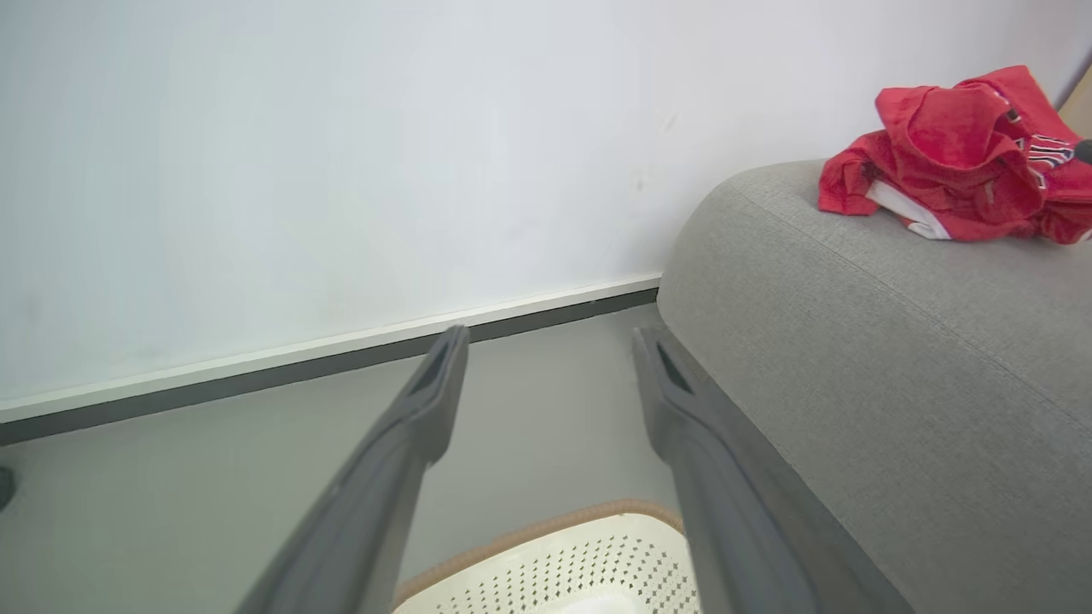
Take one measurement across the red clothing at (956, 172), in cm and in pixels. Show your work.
Actual size ≈ 13.9 cm
Edge pixels: (954, 239), (959, 83)
Apparent size = √((959 − 954)² + (239 − 83)²) = 156 px
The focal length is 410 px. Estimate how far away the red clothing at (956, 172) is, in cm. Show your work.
Distance from the camera = focal length × actual size / apparent size = 410 × 13.9 / 156 = 36.5 cm
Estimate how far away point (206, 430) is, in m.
0.542
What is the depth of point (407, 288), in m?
0.597
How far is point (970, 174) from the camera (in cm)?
35.1
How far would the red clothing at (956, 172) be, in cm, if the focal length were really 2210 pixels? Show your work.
Distance from the camera = focal length × actual size / apparent size = 2210 × 13.9 / 156 = 196.9 cm
